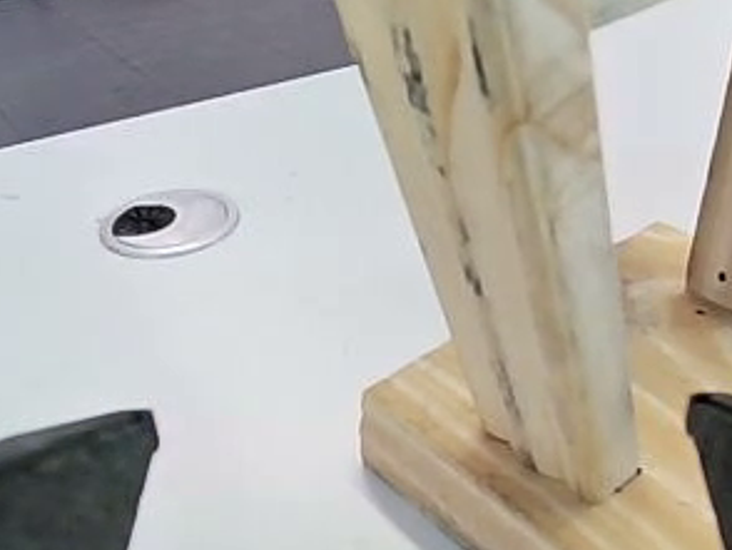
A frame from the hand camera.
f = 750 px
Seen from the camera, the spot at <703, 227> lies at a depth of 239 mm.
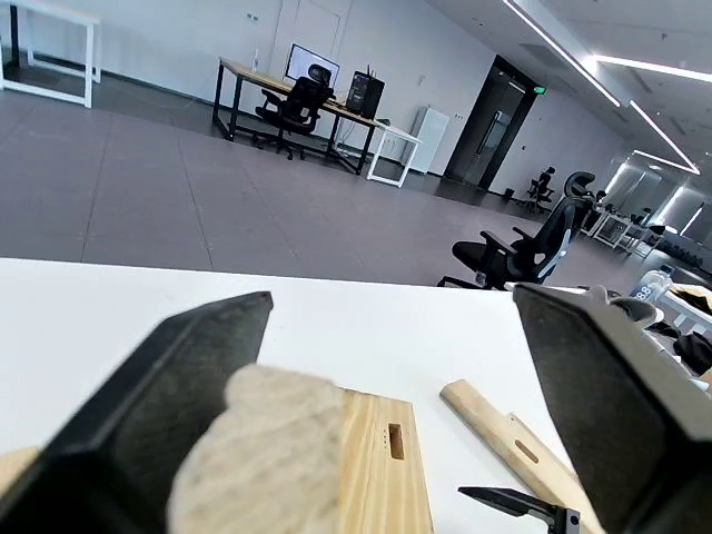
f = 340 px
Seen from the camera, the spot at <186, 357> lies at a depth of 62 mm.
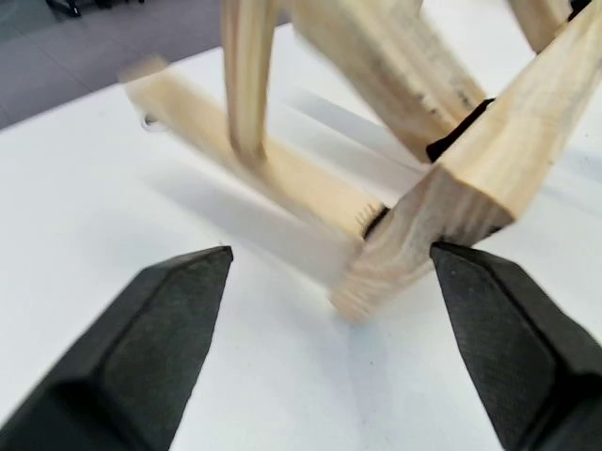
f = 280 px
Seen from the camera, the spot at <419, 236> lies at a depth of 107 mm.
